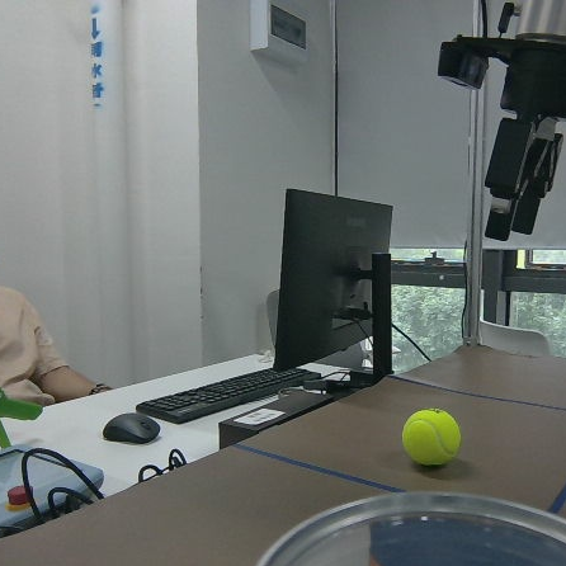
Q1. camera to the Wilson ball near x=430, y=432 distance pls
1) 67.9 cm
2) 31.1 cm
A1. 1) 67.9 cm

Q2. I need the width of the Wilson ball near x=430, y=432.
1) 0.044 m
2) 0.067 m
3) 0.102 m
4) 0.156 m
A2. 2) 0.067 m

